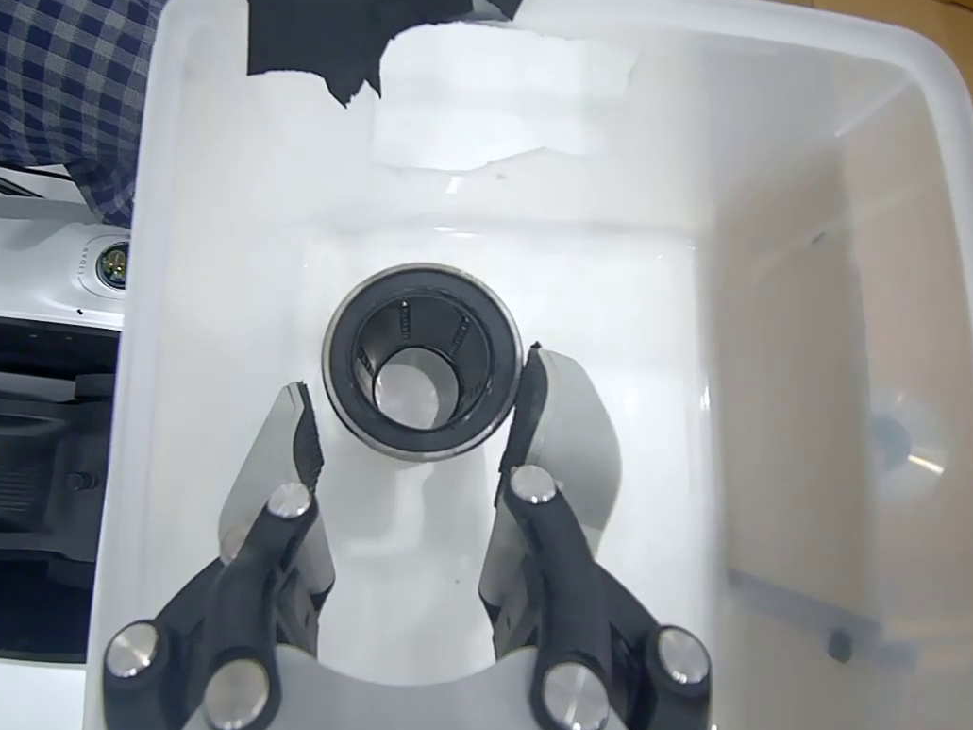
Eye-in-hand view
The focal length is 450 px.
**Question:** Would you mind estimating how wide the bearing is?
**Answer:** The width across the bearing works out to 0.049m.

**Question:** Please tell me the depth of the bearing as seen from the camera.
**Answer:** The bearing sits 0.114m from the camera.

